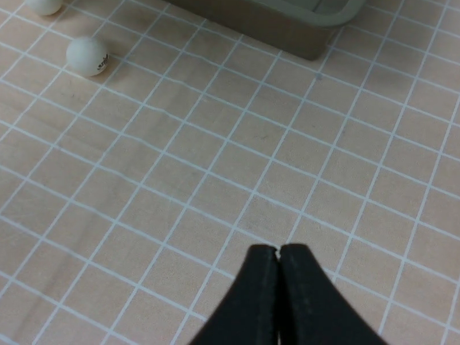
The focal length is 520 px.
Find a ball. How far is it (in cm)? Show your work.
Position in the image: (87, 56)
Edges: (87, 36), (87, 76)
Size in the image = 76 - 36 = 40 px
Real size ≈ 3.9 cm
Distance from the camera = focal length * real size / size in the image = 520 * 3.9 / 40 = 50.7 cm
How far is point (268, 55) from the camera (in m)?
0.564
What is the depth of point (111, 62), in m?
0.551
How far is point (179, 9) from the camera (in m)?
0.595
